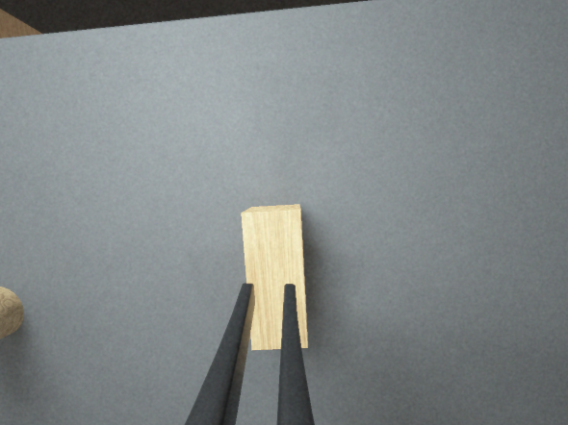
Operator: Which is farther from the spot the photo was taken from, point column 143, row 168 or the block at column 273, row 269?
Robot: point column 143, row 168
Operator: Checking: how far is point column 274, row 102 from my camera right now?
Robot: approx. 17.2 centimeters
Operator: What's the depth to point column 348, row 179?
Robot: approx. 17.7 centimeters
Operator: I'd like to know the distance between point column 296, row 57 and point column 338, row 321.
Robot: approx. 19.2 centimeters
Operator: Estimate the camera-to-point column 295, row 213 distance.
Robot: approx. 14.4 centimeters
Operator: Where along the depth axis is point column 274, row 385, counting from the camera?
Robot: approx. 19.8 centimeters
